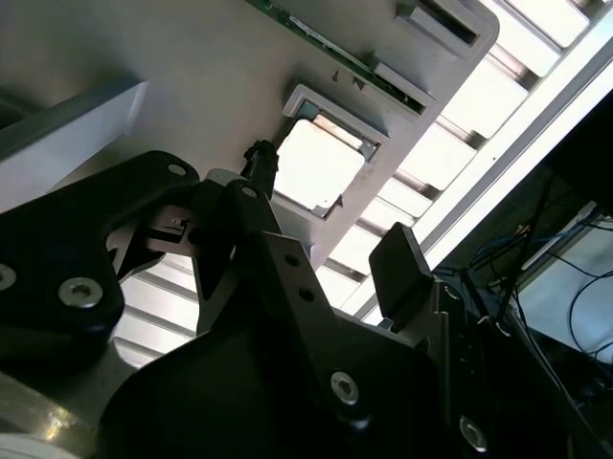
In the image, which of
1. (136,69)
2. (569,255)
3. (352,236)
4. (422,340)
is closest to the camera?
(422,340)

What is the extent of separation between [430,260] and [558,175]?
3.331 ft

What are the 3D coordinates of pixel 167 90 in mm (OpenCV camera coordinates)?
(-73, -72, 199)

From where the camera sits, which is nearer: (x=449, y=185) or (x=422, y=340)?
(x=422, y=340)

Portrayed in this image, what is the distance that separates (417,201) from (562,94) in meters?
0.097

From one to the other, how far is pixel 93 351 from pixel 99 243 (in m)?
0.022

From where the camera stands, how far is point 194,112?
0.673 feet

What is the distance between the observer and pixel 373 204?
0.797 ft

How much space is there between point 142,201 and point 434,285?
9.1 cm

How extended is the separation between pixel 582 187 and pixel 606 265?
35.5cm

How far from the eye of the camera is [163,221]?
0.102 m

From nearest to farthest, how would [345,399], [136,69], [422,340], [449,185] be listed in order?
[345,399]
[422,340]
[136,69]
[449,185]

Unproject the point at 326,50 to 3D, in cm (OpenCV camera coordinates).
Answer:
(0.9, -7.8, 16.6)

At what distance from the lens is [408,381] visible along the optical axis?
0.263 ft

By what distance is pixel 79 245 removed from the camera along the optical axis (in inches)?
2.85

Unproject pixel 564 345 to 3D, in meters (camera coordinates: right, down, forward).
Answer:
(1.021, 0.470, 1.476)

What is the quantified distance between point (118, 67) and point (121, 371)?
0.586ft

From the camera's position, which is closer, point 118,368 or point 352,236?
point 118,368

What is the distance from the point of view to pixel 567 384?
160.3 centimetres

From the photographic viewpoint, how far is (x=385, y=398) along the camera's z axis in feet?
0.239

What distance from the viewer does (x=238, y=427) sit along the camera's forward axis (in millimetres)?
59

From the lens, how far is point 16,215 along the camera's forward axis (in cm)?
7.2

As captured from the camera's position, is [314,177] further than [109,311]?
Yes
